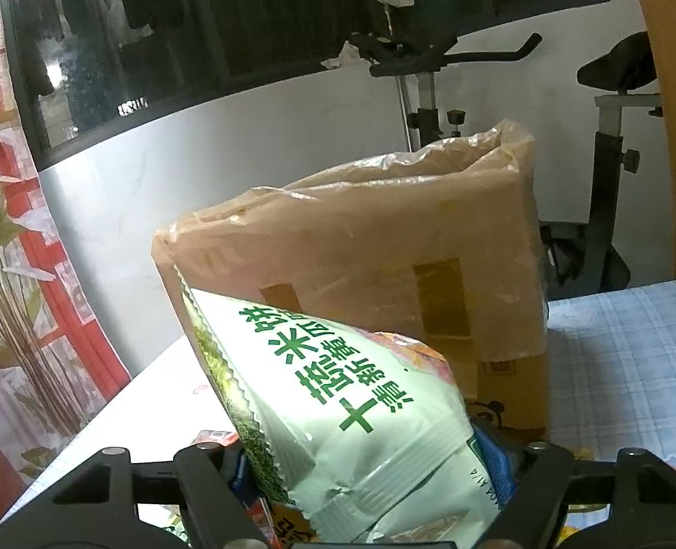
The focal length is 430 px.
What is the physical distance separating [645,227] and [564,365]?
90.5 cm

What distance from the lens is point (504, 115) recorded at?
1299mm

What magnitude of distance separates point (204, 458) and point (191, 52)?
1.582 metres

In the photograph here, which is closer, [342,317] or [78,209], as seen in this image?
[342,317]

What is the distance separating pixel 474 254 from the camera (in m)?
0.238

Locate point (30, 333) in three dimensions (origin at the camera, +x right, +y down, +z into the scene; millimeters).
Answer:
(-606, 96, 688)

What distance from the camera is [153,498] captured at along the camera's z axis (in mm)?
79

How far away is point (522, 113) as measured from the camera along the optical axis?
1.231 meters

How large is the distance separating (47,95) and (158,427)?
1.239 metres

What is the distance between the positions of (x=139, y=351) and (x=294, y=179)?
760 mm

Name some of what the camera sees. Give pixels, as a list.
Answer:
- green bag (352, 418)

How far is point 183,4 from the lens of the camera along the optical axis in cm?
129.4

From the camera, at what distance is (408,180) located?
0.786 feet

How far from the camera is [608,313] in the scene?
430 mm

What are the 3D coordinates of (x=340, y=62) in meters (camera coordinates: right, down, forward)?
(-0.002, -0.817, 1.527)

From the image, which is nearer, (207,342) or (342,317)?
(207,342)

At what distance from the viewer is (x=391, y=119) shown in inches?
63.87

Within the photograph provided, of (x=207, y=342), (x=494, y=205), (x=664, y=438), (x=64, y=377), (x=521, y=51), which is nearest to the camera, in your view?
(x=207, y=342)
